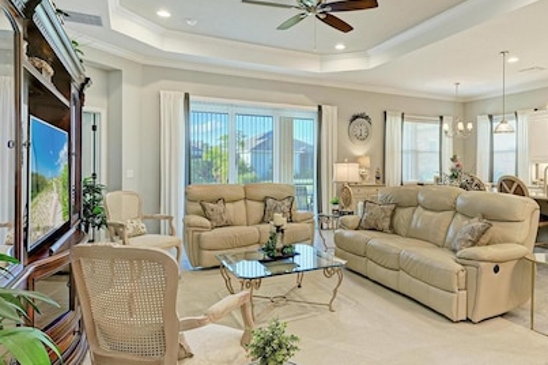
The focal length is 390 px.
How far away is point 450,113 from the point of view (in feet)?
28.9

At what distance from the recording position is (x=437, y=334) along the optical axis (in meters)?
2.90

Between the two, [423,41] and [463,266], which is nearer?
[463,266]

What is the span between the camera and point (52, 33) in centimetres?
259

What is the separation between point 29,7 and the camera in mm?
2082

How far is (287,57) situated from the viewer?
6627 millimetres

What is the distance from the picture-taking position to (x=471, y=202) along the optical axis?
145 inches

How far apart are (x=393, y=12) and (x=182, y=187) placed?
4.09 metres

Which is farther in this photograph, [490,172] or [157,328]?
[490,172]

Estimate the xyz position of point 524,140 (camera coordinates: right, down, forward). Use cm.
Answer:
(521, -86, 746)

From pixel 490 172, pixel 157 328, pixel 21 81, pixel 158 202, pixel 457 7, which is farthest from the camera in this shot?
pixel 490 172

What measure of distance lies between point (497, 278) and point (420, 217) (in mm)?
1322

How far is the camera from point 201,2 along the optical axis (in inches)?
182

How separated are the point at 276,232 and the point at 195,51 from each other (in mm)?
3478

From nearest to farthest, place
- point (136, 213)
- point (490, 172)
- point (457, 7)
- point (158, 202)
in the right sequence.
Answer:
point (457, 7), point (136, 213), point (158, 202), point (490, 172)

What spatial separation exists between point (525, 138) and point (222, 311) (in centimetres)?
791

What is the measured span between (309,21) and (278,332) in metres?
4.44

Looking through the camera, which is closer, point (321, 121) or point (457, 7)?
point (457, 7)

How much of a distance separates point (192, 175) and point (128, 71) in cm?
184

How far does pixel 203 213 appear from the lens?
543 centimetres

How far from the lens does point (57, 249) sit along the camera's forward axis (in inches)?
105

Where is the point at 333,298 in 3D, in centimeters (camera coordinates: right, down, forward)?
(56, 105, 356)

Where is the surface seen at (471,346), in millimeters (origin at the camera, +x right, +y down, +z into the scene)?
(1412, 1166, 2673)
